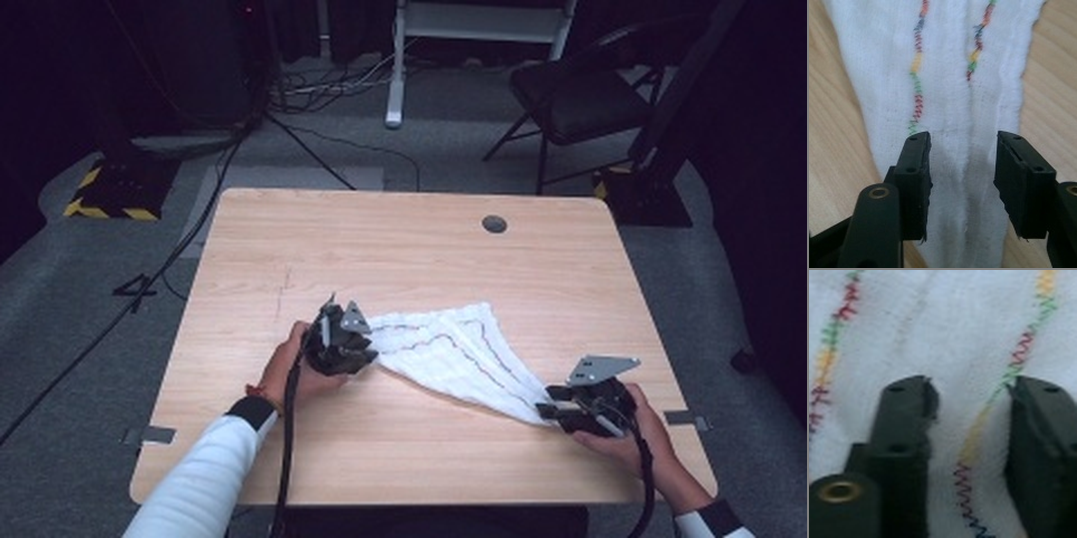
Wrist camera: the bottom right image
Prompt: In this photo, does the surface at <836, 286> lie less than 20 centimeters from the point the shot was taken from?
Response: Yes.

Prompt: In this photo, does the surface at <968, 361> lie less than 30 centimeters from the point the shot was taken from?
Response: Yes.

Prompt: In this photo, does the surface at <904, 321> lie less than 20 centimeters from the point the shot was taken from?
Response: Yes.

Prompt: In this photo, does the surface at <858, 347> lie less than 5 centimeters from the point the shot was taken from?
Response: No.

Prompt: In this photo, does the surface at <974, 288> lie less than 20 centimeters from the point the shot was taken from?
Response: Yes.

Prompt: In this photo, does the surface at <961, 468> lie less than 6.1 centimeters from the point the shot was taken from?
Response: No.

